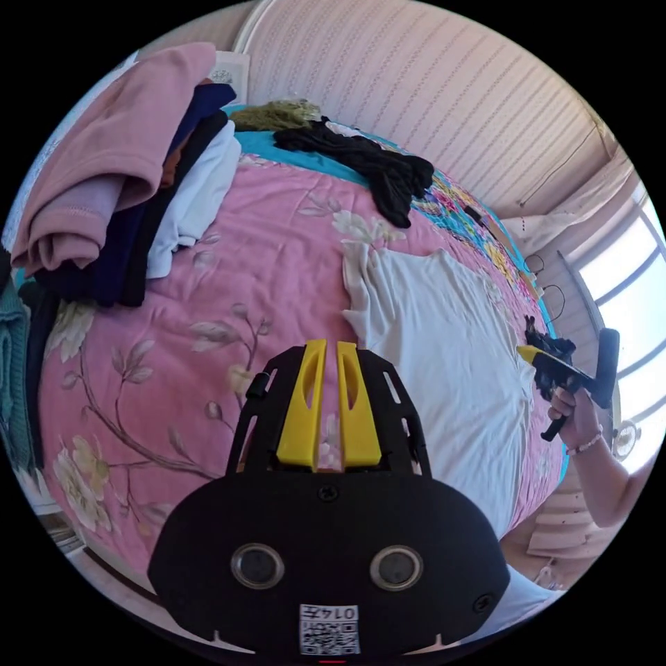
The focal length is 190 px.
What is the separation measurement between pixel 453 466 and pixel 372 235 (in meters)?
0.455

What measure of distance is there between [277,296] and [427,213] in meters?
0.633

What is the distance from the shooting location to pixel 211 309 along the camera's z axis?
0.672 feet

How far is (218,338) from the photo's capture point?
0.196 metres

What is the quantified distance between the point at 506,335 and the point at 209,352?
0.679m

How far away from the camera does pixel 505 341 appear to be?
0.426 m

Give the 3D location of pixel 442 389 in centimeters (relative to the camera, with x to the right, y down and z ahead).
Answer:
(18.2, 8.5, 29.9)

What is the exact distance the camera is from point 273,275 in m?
0.250

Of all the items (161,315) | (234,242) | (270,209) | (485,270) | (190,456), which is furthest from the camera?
(485,270)

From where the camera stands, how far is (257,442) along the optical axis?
0.062 metres

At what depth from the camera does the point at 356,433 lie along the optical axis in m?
0.068

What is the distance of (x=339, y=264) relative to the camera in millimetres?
303

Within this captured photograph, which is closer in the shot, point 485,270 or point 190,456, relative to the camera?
point 190,456

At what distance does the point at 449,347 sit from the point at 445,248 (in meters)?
0.318

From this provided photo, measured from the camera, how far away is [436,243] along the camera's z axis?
0.457 metres

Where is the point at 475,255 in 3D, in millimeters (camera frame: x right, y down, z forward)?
(508, -305, 564)

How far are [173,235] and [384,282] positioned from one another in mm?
311

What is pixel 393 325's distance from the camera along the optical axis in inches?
11.75

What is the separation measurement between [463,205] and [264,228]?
117.3 cm

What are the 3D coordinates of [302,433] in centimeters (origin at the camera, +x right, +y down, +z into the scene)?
(-1.2, 3.5, 6.7)

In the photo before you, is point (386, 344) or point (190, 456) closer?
point (190, 456)

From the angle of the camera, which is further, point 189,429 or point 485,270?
point 485,270

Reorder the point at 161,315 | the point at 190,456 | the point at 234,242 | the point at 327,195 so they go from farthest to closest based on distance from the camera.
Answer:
the point at 327,195 > the point at 234,242 > the point at 161,315 > the point at 190,456
